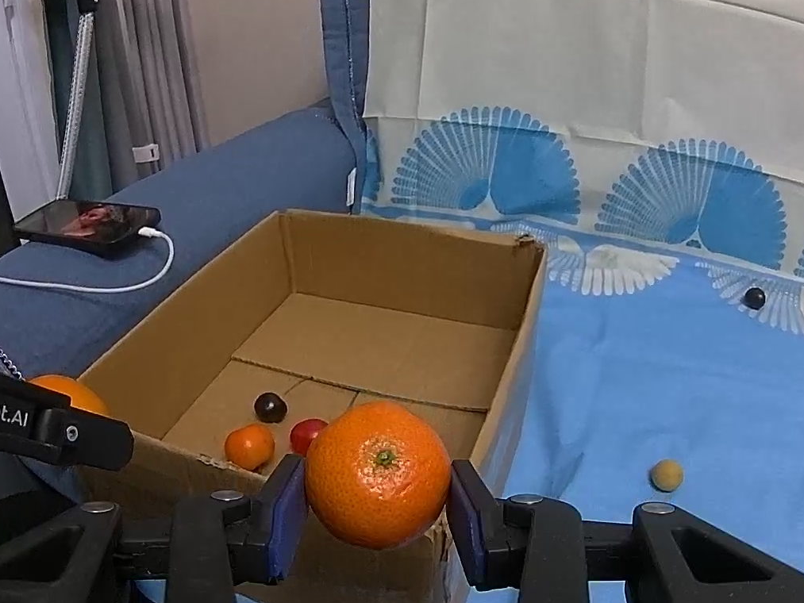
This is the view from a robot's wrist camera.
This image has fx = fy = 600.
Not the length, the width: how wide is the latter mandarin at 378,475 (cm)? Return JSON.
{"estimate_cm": 3}

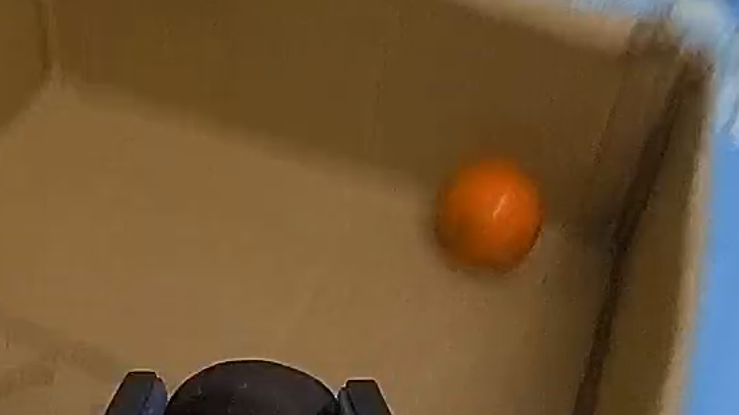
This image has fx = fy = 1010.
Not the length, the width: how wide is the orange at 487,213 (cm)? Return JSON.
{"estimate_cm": 4}

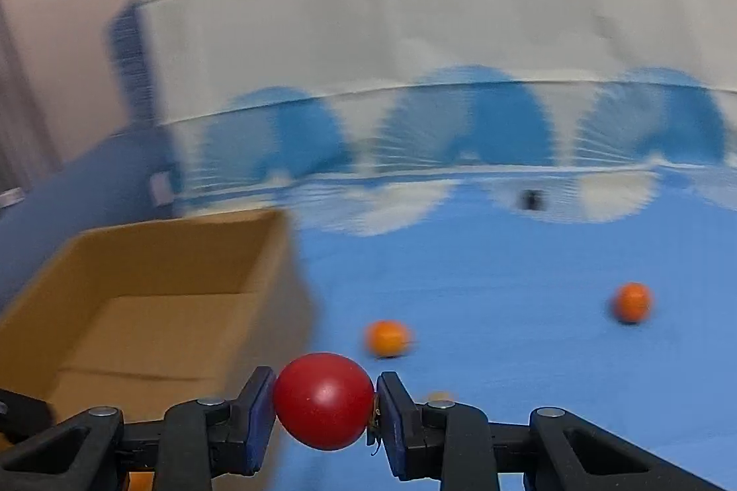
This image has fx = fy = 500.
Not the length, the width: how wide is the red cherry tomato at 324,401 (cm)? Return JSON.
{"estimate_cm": 3}

